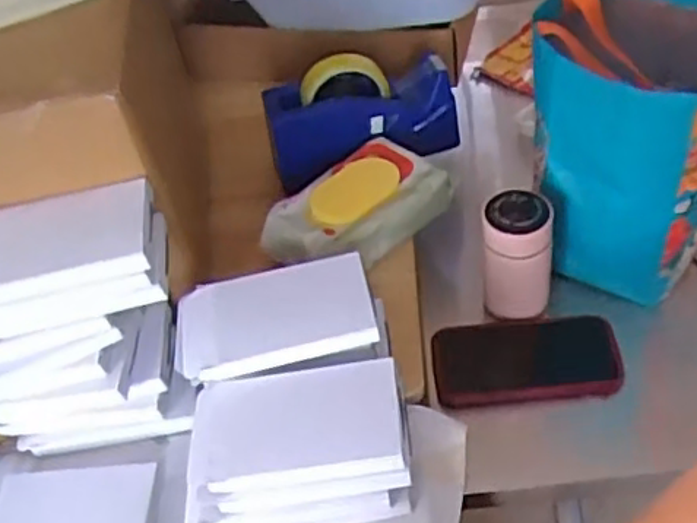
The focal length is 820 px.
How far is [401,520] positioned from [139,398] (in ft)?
0.77

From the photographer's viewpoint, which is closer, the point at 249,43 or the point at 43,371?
the point at 43,371

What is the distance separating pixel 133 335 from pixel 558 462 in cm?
37.5

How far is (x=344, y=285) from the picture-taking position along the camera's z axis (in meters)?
0.69

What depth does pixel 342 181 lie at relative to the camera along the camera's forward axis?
808 mm

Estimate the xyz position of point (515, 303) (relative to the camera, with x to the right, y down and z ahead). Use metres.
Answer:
(0.164, 0.041, 0.799)

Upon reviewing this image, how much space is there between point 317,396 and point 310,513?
0.279 ft

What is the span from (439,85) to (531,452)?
41.5 centimetres

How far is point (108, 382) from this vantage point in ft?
2.22

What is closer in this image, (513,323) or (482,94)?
(513,323)

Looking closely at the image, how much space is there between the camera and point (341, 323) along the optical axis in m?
0.66

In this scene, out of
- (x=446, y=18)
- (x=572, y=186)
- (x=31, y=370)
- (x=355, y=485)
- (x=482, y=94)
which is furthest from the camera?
(x=482, y=94)

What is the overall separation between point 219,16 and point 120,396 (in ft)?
1.81

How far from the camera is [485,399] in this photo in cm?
75.0

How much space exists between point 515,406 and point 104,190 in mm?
403

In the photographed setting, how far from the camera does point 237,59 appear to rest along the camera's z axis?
43.58 inches

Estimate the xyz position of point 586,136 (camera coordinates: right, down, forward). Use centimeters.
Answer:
(20.9, -10.9, 70.3)

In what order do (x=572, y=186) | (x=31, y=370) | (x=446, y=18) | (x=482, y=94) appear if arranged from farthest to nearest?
1. (x=482, y=94)
2. (x=446, y=18)
3. (x=572, y=186)
4. (x=31, y=370)

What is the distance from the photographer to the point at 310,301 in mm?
681

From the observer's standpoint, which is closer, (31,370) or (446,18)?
(31,370)

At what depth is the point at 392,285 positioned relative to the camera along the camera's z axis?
791mm

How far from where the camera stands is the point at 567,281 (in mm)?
837

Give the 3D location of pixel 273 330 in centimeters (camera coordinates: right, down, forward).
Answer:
(-5.9, 5.5, 66.5)
